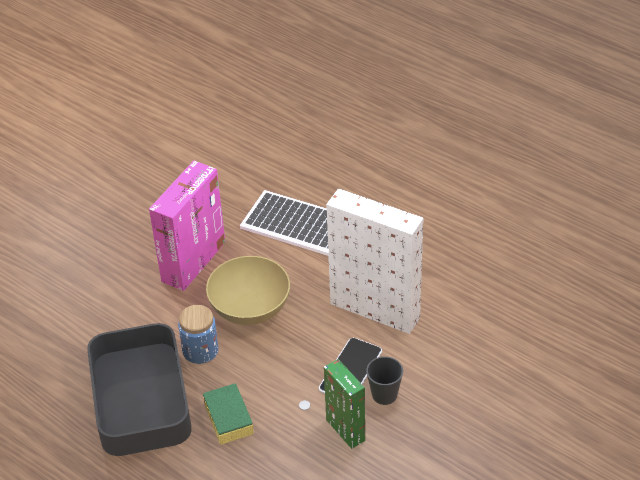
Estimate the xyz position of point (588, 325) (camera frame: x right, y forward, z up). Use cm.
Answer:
(58.1, 291.1, -18.5)

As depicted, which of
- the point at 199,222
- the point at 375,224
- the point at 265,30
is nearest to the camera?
the point at 375,224

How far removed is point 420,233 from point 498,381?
36.0 centimetres

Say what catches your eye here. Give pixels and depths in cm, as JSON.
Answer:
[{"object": "bin", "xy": [138, 389], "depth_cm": 282.3}, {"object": "bowl", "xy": [248, 289], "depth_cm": 300.8}]

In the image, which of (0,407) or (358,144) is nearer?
(0,407)

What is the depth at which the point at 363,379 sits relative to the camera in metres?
2.817

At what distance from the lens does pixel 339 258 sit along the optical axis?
2855mm

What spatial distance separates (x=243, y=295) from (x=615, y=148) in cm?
101.0

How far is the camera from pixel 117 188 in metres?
3.262

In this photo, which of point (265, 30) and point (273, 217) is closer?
point (273, 217)

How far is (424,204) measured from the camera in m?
3.189

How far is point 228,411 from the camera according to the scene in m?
2.731

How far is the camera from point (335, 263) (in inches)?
113.10

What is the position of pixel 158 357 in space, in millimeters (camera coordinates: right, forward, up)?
(-346, 2883, -252)

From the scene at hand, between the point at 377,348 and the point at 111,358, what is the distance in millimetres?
570

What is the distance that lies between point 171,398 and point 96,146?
83.9 centimetres

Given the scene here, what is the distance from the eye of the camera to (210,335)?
281.8 cm

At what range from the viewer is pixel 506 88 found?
11.418ft
